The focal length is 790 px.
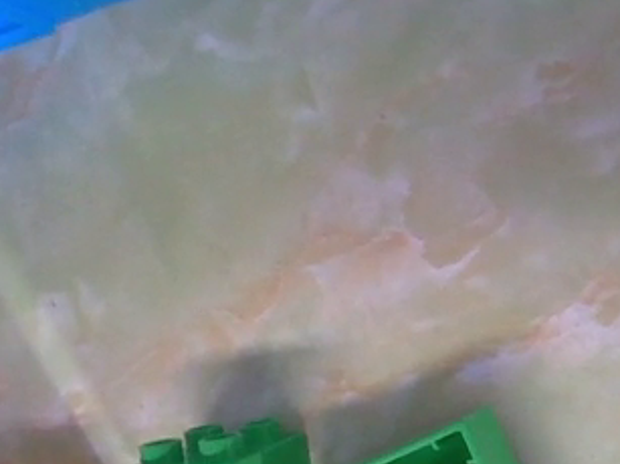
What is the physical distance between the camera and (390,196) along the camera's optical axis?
7.34 inches

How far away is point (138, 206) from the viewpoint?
22.1 cm

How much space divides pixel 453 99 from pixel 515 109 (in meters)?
0.015

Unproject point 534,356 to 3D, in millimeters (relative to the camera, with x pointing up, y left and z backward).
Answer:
(-28, -49, -169)

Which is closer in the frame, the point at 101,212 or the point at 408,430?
the point at 408,430

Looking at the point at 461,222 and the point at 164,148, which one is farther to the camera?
the point at 164,148

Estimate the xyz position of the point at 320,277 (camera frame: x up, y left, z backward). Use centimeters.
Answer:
(-1.1, -0.3, -19.5)

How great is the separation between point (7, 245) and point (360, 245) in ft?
0.369

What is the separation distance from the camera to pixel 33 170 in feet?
0.786

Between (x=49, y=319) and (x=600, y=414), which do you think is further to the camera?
(x=49, y=319)

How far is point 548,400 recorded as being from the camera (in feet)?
0.551

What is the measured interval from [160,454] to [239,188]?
0.067 meters

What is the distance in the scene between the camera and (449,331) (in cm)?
17.9

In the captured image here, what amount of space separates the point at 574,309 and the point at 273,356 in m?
0.076

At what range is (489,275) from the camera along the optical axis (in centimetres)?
17.5

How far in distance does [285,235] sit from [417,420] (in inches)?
2.19

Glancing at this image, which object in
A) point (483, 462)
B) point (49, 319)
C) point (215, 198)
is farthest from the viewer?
point (49, 319)

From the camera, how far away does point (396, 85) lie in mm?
186

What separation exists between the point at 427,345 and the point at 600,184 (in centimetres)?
5.4

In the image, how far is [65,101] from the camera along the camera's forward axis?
23.5 centimetres

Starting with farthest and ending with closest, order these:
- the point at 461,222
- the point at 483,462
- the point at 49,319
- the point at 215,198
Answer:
the point at 49,319 → the point at 215,198 → the point at 461,222 → the point at 483,462

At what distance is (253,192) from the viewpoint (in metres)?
0.204

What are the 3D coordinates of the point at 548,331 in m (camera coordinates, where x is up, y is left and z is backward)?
(-0.022, -0.052, -0.168)
